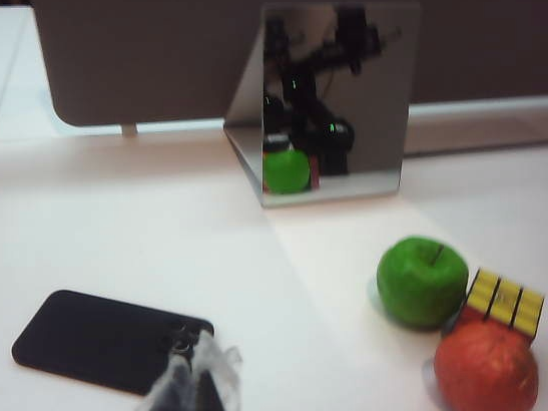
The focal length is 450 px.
Sideways, where's the apple compared to the fingertips? Tell me briefly. Answer: From here, 172 millimetres to the right.
Could you say whether the cube or the orange fruit is closer to the end effector tips? Tell me briefly. Answer: Closest is the orange fruit.
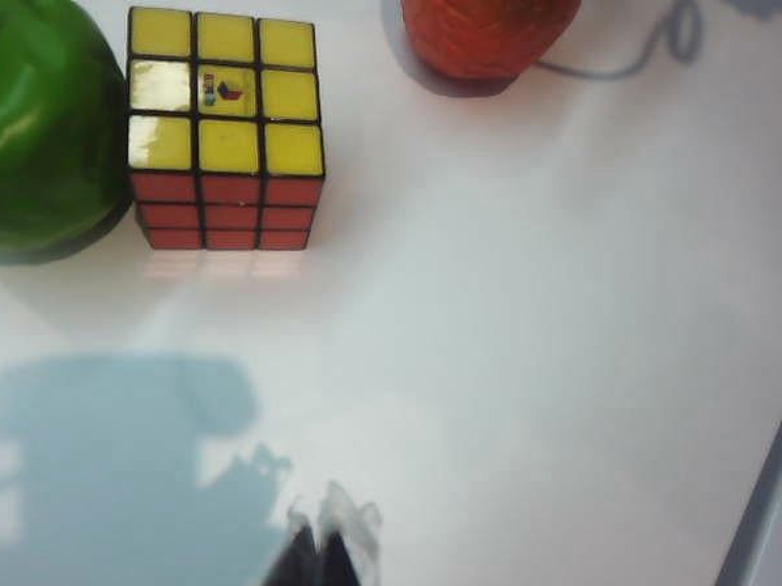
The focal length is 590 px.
Sideways, where's the small colour logo at <221, 89> compared to the fingertips? Tell me briefly. Answer: From here, 38 millimetres to the left.
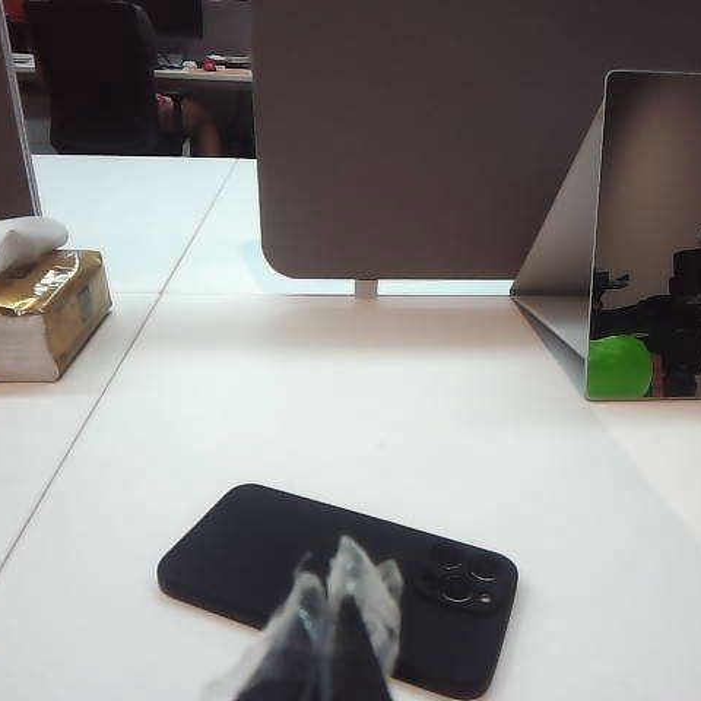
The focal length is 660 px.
Sideways, where's the black phone at <250, 562> compared to the fingertips? Tell me briefly. Answer: From here, 60 millimetres to the left.
